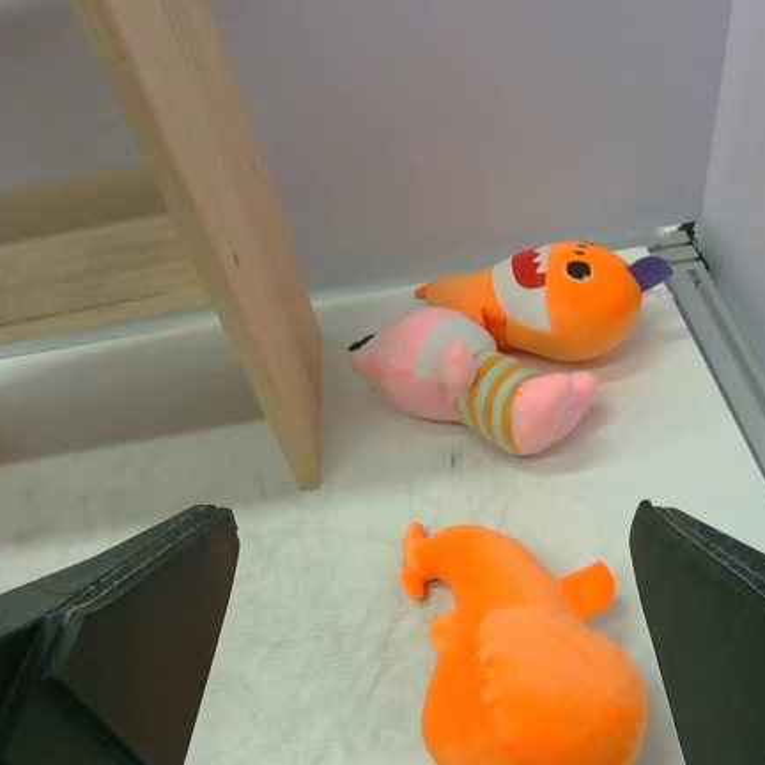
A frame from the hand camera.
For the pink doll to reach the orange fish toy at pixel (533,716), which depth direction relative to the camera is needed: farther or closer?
closer
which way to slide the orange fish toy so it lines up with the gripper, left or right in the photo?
left
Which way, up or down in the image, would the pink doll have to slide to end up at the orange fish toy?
down
